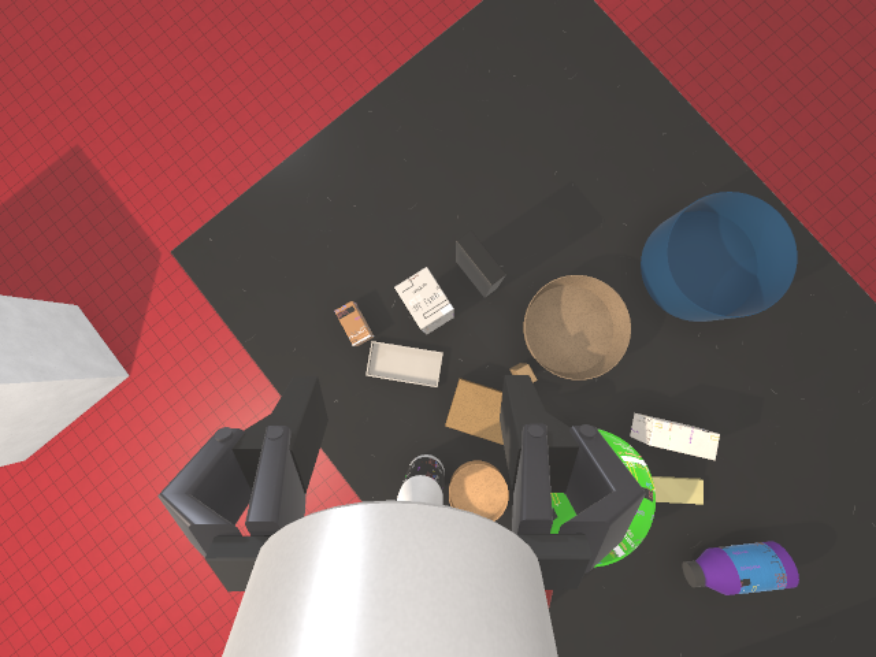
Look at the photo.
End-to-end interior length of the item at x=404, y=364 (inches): 4.1
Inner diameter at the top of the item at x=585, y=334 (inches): 5.6
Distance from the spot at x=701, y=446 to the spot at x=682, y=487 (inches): 3.4
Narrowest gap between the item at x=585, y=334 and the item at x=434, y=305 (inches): 3.9
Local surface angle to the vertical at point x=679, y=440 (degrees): 90
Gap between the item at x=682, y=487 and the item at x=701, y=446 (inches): 1.6
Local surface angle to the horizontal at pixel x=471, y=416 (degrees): 0
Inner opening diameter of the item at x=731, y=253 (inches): 6.5
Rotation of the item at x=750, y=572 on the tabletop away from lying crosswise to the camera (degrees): 7
